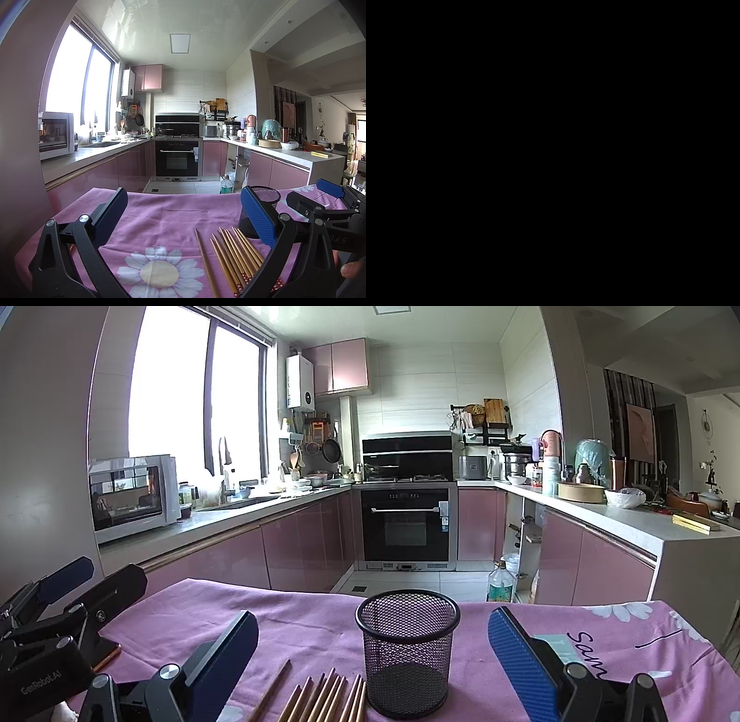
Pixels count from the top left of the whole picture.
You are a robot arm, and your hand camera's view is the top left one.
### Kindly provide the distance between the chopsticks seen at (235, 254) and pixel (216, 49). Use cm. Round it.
About 246 cm, straight-line.

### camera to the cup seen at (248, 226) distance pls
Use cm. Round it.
It's roughly 24 cm from the lens.

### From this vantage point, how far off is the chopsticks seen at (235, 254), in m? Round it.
Its depth is about 0.19 m.

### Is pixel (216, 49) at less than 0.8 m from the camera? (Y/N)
N

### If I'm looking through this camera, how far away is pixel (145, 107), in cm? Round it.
Its depth is about 276 cm.

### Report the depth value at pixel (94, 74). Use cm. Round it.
I'd say 149 cm.

